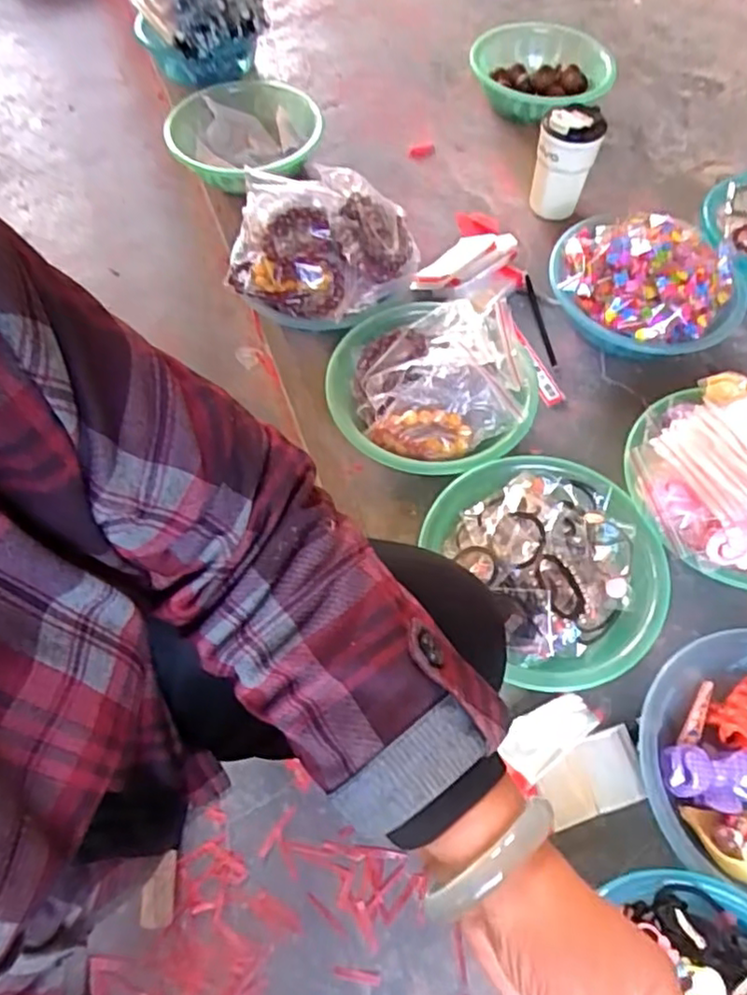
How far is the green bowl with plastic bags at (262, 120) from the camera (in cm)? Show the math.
Edges: (163, 137), (322, 137)
Actual span ≈ 26.3 cm
Span in the image = 322 − 163 = 159 px
Focal length ≈ 640 px
Distance = focal length × actual span / span in the image = 640 × 26.3 / 159 = 105.9 cm
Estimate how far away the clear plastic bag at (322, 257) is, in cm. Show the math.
Edges: (228, 260), (420, 260)
Actual span ≈ 24.5 cm
Span in the image = 420 − 228 = 192 px
Distance = focal length × actual span / span in the image = 640 × 24.5 / 192 = 81.7 cm
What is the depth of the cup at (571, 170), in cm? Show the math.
Edges: (576, 105), (558, 222)
Actual span ≈ 16.8 cm
Span in the image = √((576 − 558)² + (222 − 105)²) = 118 px
Distance = focal length × actual span / span in the image = 640 × 16.8 / 118 = 91.1 cm
